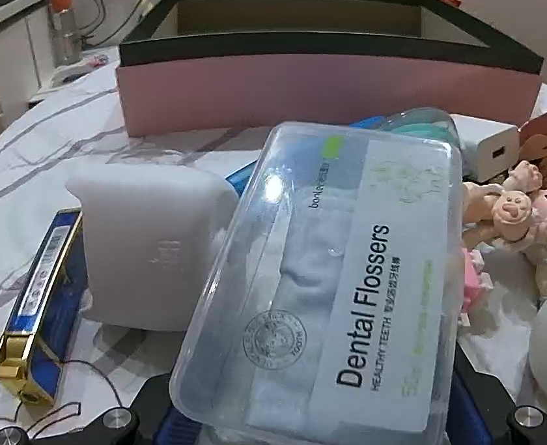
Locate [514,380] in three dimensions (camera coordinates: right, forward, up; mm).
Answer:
(81, 111, -54)

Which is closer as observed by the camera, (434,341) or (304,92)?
(434,341)

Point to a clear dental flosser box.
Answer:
(329, 287)

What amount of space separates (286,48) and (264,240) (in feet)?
0.489

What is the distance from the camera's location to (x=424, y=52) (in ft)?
0.675

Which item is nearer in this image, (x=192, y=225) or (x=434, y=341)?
(x=434, y=341)

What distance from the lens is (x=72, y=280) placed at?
13.3cm

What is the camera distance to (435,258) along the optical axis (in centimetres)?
8.1

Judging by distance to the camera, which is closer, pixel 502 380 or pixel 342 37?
pixel 502 380

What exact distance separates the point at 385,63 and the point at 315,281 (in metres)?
0.171

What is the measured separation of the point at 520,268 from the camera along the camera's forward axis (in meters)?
0.149

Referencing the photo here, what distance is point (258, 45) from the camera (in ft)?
0.654

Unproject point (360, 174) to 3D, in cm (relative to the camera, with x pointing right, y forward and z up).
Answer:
(2.1, 9.5, 1.2)

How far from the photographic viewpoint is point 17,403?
10.5 centimetres

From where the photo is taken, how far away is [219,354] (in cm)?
7.7

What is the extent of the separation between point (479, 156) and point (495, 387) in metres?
0.129

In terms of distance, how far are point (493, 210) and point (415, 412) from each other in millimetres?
92

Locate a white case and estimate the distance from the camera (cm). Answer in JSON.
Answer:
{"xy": [146, 248], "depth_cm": 10.4}

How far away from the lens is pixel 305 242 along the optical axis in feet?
0.285
